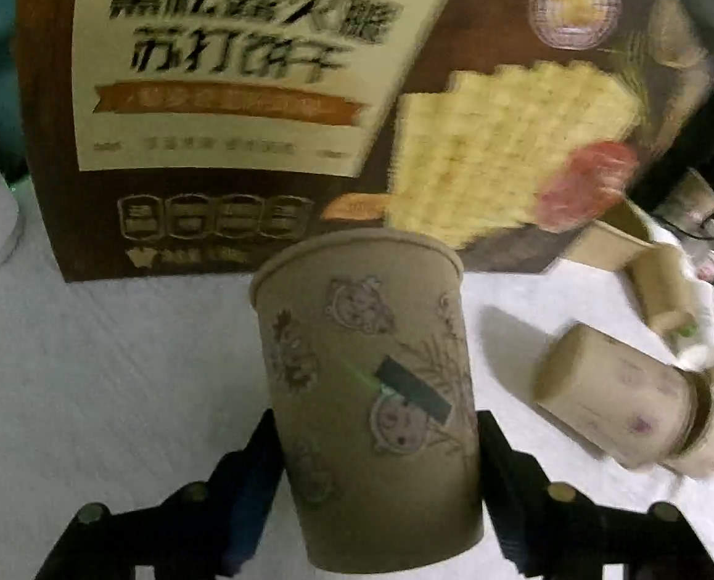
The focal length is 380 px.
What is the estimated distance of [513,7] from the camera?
100 mm

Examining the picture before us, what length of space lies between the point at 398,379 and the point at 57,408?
0.136 metres

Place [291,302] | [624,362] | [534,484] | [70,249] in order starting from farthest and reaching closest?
1. [624,362]
2. [70,249]
3. [291,302]
4. [534,484]

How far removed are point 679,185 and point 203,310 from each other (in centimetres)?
62.3

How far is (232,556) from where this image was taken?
62mm

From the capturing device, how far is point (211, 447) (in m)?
0.130

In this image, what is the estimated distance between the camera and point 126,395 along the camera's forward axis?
0.128 metres

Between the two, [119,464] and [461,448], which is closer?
[461,448]

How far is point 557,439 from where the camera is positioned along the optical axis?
192mm

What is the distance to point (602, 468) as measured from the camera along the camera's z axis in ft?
0.623

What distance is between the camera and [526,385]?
208mm

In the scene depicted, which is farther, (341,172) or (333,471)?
(341,172)

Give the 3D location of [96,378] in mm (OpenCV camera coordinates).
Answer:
(-108, 34, 126)

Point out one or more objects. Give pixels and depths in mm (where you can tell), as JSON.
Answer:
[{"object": "brown paper cup", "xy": [375, 392], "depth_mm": 85}, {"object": "cracker box", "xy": [318, 85]}]

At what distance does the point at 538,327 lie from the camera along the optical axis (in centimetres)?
24.4

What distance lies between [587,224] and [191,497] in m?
0.277

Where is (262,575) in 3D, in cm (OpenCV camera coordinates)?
(-3.6, 10.3, 10.6)

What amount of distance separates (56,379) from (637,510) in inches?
13.75
